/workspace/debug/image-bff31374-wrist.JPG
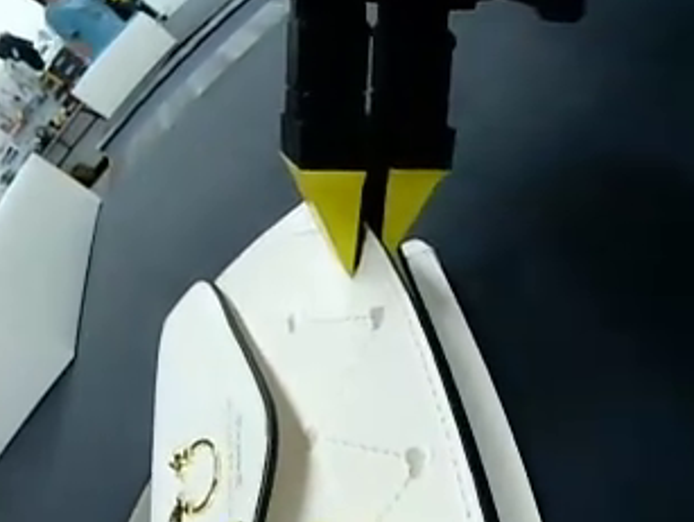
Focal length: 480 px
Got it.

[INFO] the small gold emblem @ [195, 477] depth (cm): 14.8
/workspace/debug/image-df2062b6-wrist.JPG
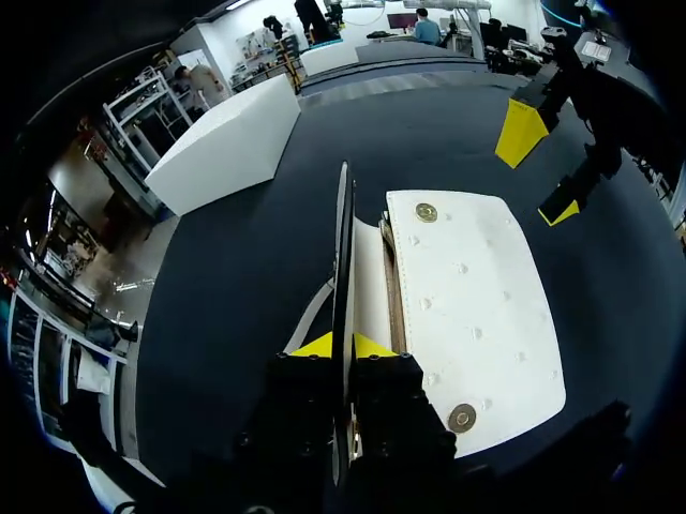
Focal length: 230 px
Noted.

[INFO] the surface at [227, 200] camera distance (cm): 42.8
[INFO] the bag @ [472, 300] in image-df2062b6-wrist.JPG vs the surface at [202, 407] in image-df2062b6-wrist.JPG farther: surface at [202, 407] in image-df2062b6-wrist.JPG
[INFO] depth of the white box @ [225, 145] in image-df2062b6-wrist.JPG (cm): 34.2
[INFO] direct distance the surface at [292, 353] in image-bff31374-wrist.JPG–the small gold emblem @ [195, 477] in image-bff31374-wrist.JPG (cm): 5.6
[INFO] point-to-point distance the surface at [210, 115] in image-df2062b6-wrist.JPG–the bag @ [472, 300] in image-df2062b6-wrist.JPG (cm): 71.5
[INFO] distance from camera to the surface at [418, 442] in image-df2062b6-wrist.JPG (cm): 4.6
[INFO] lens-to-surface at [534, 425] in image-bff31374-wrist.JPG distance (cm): 15.1
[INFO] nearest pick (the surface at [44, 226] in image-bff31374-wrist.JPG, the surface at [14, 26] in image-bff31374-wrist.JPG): surface at [44, 226] in image-bff31374-wrist.JPG
